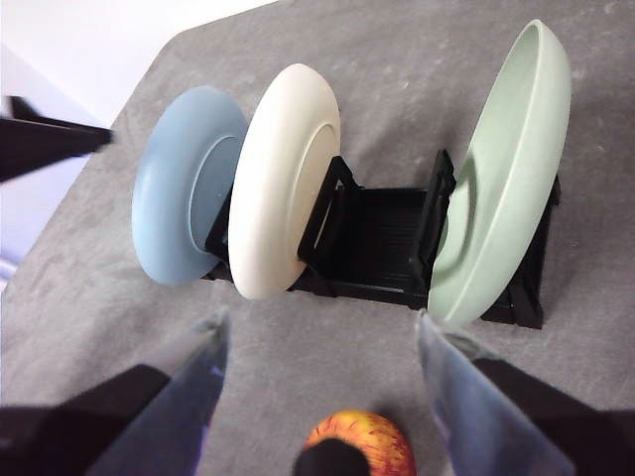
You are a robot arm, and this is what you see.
Need the left-right offset of the blue plate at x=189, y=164 wrt the fingertips. -> left by 11.7cm
How much reach is still needed along the approach axis to get level with the blue plate? -> 26.8cm
